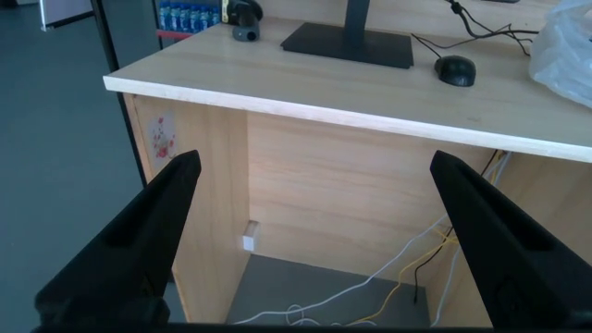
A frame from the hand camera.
Estimate how far the spot at pixel (x=353, y=217) lies from the spot at pixel (x=341, y=64) in the physical scene. Roughly is fine. 0.65 m.
Which has the lower depth value, the spot at pixel (x=341, y=64) or the spot at pixel (x=277, y=274)? The spot at pixel (x=341, y=64).
What's the depth of the spot at pixel (x=551, y=124) in this frame? Roughly is fine. 0.35 m.
What's the distance from my viewpoint to the spot at pixel (x=80, y=144)? Roughly is fine. 1.83 m.
